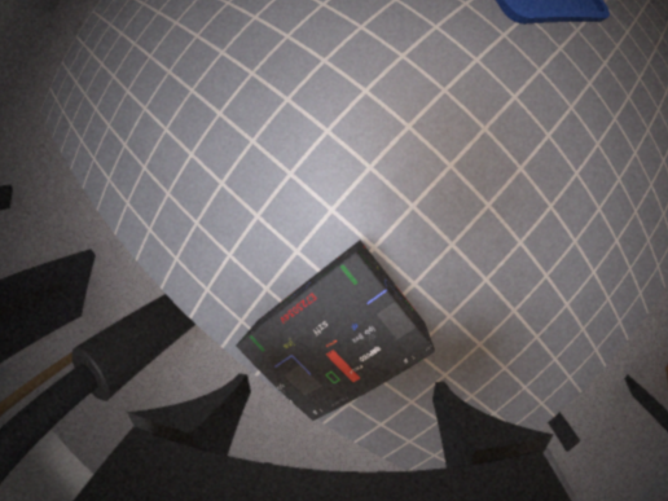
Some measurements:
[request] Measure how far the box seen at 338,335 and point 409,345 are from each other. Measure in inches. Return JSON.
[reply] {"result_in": 1.8}
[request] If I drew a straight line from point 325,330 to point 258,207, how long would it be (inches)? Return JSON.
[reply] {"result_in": 4.2}
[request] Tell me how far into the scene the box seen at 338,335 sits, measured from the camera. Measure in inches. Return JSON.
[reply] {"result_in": 7.0}
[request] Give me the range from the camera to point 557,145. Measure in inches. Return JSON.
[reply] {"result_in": 6.8}
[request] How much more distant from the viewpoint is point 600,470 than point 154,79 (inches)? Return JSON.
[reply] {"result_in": 28.0}
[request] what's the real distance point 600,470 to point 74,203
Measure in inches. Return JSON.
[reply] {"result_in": 139.6}
